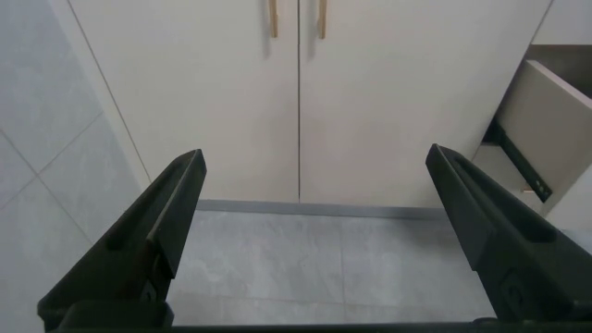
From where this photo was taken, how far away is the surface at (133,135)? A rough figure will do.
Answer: approx. 699 mm
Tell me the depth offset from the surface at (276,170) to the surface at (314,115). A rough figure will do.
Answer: approx. -119 mm
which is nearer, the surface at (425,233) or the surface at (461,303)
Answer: the surface at (461,303)
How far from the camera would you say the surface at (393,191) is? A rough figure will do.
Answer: approx. 777 mm
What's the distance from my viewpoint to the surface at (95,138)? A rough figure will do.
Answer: approx. 637 mm
